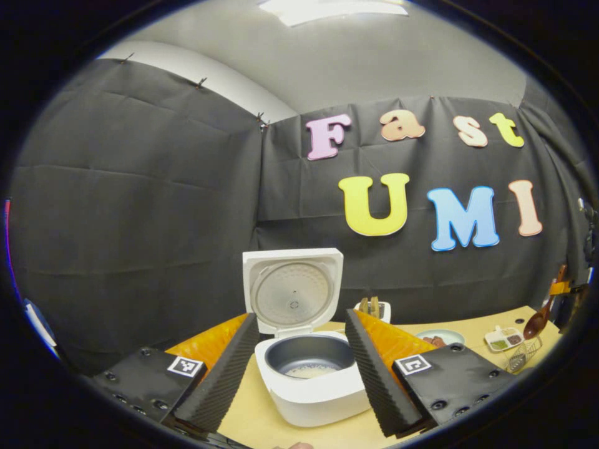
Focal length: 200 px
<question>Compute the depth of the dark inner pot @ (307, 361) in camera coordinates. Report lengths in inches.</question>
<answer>approximately 17.7in</answer>
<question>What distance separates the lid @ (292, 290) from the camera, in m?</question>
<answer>approximately 0.485m</answer>
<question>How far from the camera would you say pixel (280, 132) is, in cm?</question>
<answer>approximately 131.7cm</answer>
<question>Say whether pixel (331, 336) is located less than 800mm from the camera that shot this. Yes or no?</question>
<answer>yes</answer>
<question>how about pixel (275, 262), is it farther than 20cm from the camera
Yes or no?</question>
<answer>yes</answer>
